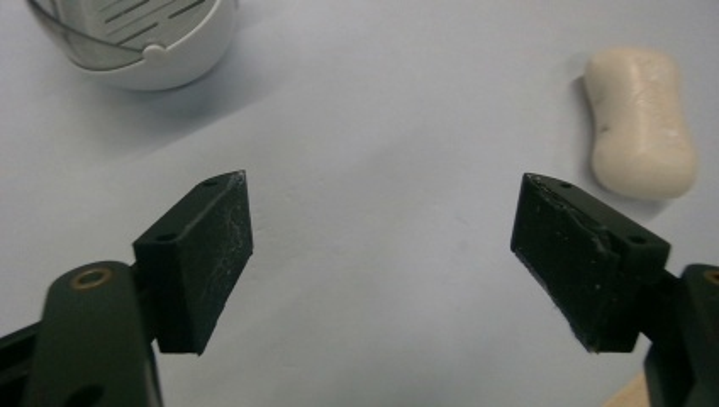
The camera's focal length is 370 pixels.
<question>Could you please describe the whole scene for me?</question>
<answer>Two dark gripper jaws reach in from the left and right over a plain, pale surface. A cream-coloured bar that looks like soap lies at the upper right, and part of a light grey container with a slotted insert shows at the upper left. The space between the jaws is empty.</answer>
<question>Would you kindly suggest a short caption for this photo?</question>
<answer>Open gripper above a soap bar and dish</answer>
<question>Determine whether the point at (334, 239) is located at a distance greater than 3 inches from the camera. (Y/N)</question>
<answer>Y</answer>
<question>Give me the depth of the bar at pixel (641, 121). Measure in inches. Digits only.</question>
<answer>7.6</answer>
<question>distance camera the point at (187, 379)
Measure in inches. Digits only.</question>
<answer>6.3</answer>
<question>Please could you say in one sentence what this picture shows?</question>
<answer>It shows a robot gripper's open black jaws over a pale surface, with a cream soap-like bar and a partly visible grey slotted container nearby.</answer>
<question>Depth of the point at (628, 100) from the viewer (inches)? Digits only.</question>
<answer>7.8</answer>
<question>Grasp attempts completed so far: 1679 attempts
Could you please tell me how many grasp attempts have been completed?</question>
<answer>1679 attempts</answer>
